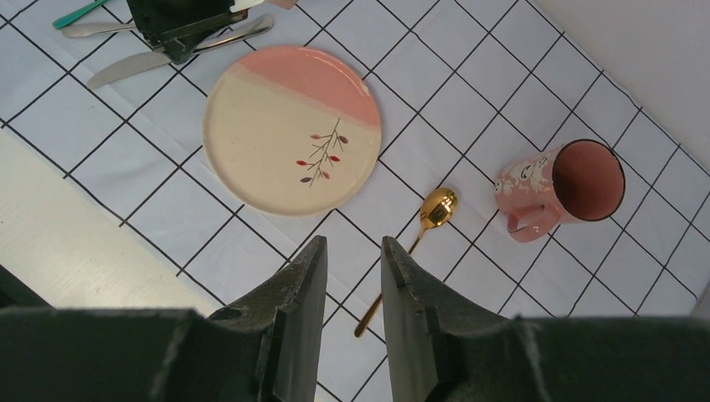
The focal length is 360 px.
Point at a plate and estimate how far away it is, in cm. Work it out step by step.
Pixel: (291, 126)
Edges: (205, 113), (379, 149)
Span in the image = √((379 - 205)² + (149 - 113)²) = 178 px
True span ≈ 20.8 cm
Depth = focal length × true span / span in the image = 360 × 20.8 / 178 = 42.1 cm
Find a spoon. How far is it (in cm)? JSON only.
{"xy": [439, 204], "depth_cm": 43.9}
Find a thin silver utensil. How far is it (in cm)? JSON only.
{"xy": [141, 62], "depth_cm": 41.8}
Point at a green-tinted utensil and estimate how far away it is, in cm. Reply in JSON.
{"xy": [67, 20], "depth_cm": 40.8}
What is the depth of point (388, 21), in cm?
47.9
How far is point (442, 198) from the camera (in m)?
0.44
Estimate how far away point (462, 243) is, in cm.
46.2
